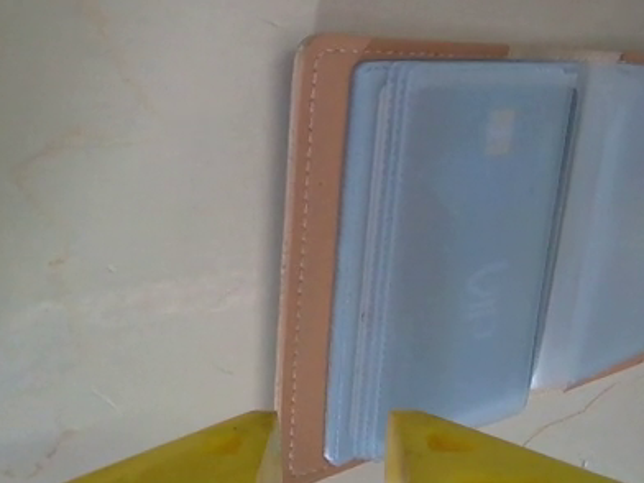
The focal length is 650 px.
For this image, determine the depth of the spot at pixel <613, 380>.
I'd estimate 234 mm.
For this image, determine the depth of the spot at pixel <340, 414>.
I'd estimate 153 mm.
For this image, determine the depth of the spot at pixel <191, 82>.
I'd estimate 116 mm.
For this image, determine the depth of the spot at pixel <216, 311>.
I'd estimate 135 mm.
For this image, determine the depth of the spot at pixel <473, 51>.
I'd estimate 150 mm.
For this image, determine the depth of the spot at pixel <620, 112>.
I'd estimate 175 mm.
